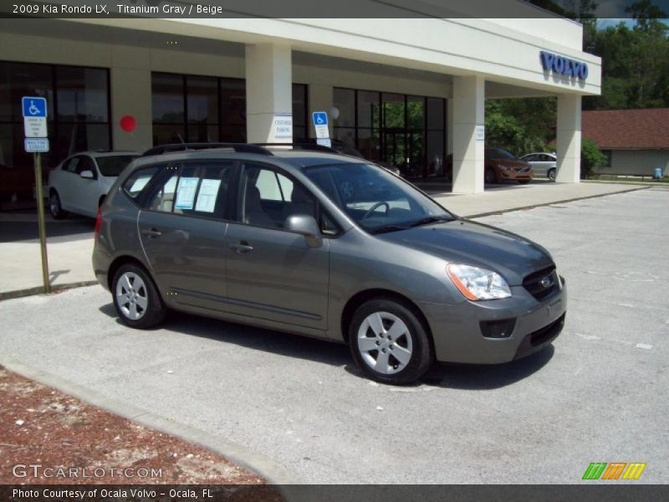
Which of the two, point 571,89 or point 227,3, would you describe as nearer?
point 227,3

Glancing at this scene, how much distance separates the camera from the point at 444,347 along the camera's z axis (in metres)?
5.50

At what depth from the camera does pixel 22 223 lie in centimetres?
1664

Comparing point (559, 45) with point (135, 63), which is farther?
point (559, 45)

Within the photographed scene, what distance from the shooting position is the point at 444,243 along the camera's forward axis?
19.2ft

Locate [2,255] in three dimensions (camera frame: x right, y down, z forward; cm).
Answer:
(-527, 7, 1189)

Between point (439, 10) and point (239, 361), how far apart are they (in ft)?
55.6

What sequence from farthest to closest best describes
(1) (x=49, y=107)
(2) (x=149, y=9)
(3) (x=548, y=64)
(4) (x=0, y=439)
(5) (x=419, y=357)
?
(3) (x=548, y=64)
(1) (x=49, y=107)
(2) (x=149, y=9)
(5) (x=419, y=357)
(4) (x=0, y=439)

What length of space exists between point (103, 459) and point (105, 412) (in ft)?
2.54

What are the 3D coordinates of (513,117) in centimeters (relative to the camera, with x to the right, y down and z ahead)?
(1271, -949, 5341)

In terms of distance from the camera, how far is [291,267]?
6.13 m

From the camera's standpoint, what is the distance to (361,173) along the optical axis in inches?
271

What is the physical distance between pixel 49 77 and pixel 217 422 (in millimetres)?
17696

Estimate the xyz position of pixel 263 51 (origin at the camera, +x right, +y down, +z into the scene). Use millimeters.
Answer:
(-1519, -4287, 16125)

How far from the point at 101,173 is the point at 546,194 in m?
16.1

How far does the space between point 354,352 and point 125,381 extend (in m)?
1.81

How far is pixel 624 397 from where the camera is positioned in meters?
5.51

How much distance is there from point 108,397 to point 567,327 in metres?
4.50

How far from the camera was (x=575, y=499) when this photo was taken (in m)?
3.99

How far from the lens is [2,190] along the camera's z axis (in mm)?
20047

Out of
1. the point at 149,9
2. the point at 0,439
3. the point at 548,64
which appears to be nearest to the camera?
the point at 0,439

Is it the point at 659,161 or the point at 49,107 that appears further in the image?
the point at 659,161

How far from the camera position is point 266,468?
423 centimetres
